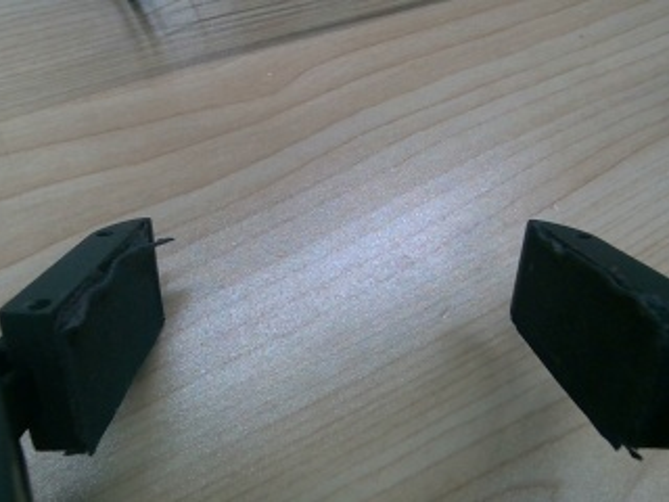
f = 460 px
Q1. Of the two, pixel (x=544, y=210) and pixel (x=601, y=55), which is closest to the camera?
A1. Pixel (x=544, y=210).

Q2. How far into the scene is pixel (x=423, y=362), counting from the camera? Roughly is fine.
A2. Approximately 4 inches.

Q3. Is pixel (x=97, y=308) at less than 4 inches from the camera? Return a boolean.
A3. True

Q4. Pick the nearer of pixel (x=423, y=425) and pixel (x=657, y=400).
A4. Pixel (x=657, y=400).

